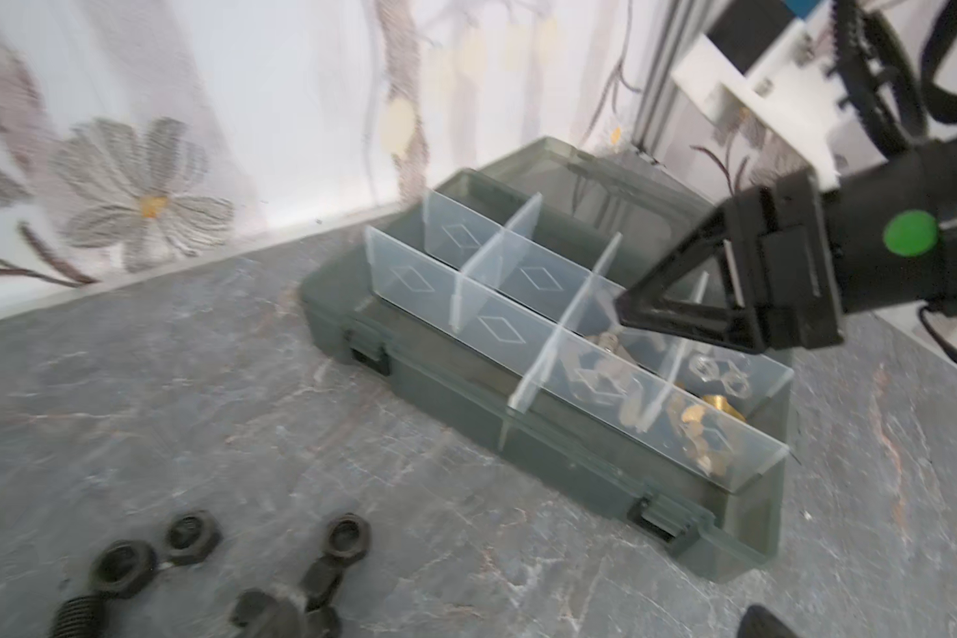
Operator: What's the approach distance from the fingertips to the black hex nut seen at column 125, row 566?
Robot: 80 mm
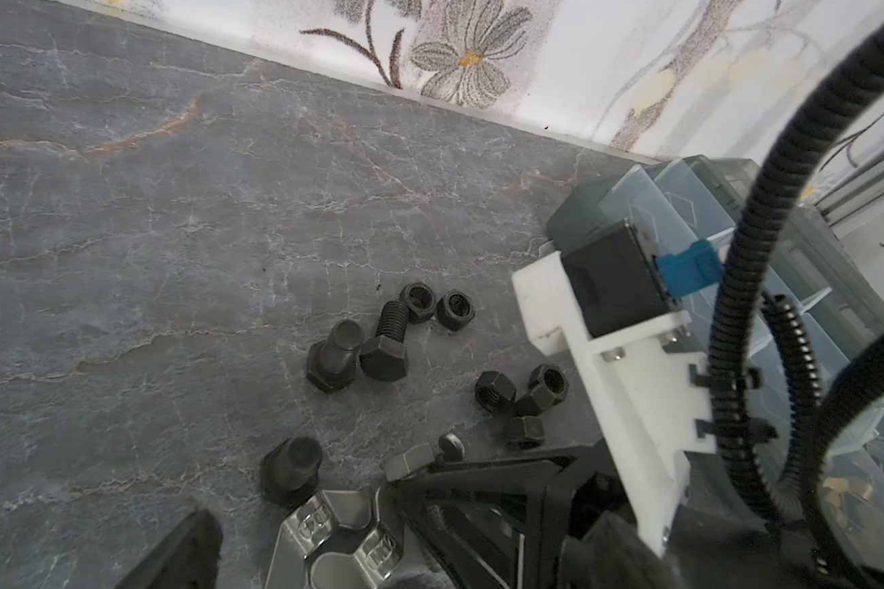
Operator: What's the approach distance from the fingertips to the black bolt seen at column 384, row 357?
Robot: 127 mm
